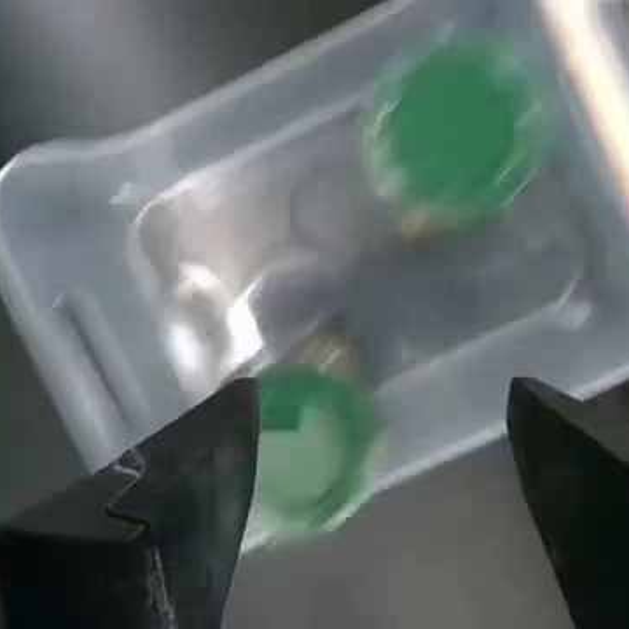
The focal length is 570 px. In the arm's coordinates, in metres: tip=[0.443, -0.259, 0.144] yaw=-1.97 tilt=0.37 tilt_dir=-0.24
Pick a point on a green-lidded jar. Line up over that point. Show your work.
Green-lidded jar: at (456, 131)
Spot straight below the gripper: (388, 355)
Offset right in the image ≈ 0.014 m
Offset up in the image ≈ 0.061 m
Image right, in the arm's axes = (cos(yaw), sin(yaw)) = (cos(-1.97), sin(-1.97)) = (-0.389, -0.921)
Image up, in the arm's axes = (-sin(yaw), cos(yaw)) = (0.921, -0.389)
Move = offset right · image right + offset up · image up = 0.014 · (-0.389, -0.921) + 0.061 · (0.921, -0.389) = (0.051, -0.037) m
Target = tip + move = (0.443, -0.259) + (0.051, -0.037) = (0.494, -0.296) m
Distance to move = √(0.051² + (-0.037)²) = 0.063 m
Lined up before moving (within 0.02 m)? 0.063 ≥ 0.02, so no
